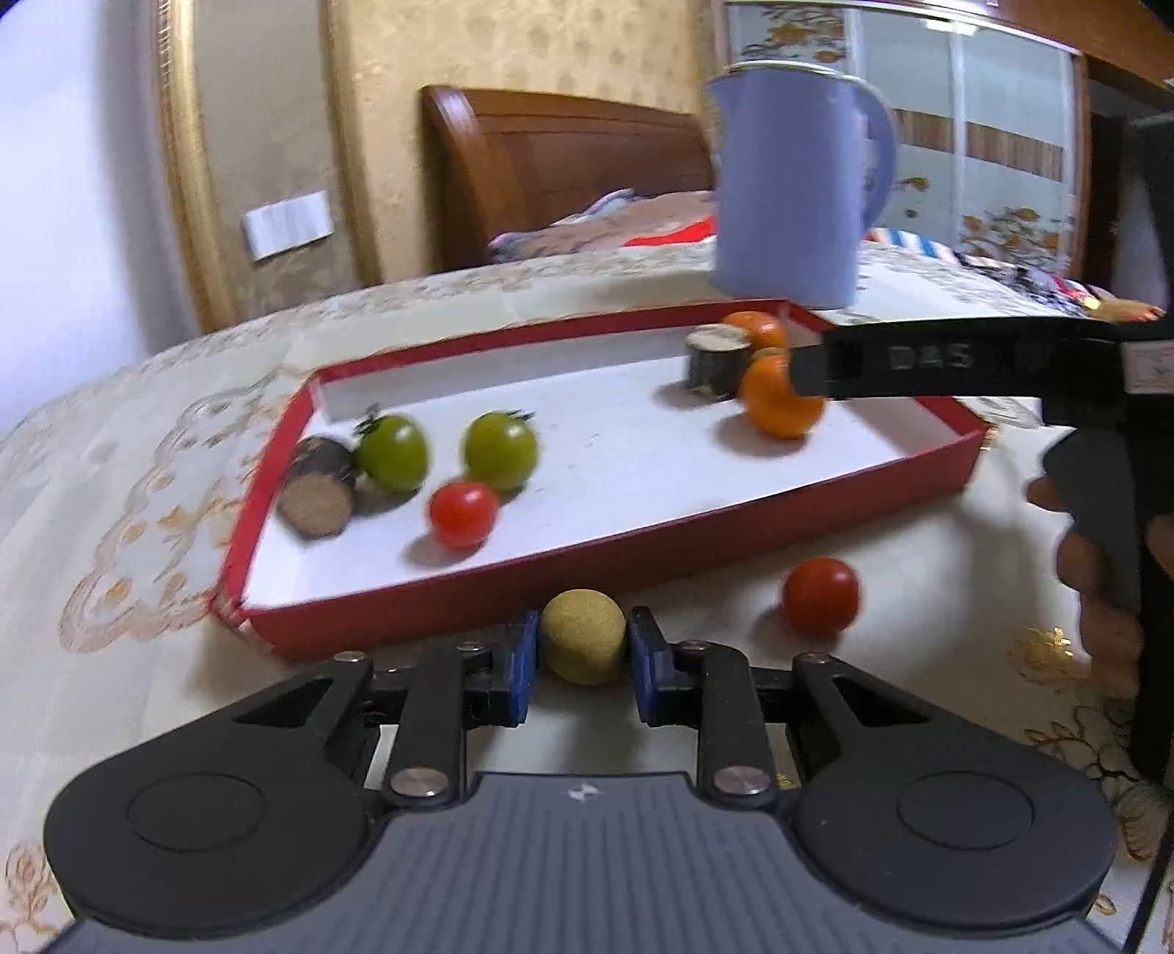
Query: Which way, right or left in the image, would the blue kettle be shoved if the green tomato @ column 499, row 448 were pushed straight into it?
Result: Right.
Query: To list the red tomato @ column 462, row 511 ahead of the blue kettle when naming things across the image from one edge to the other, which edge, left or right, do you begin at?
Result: Left.
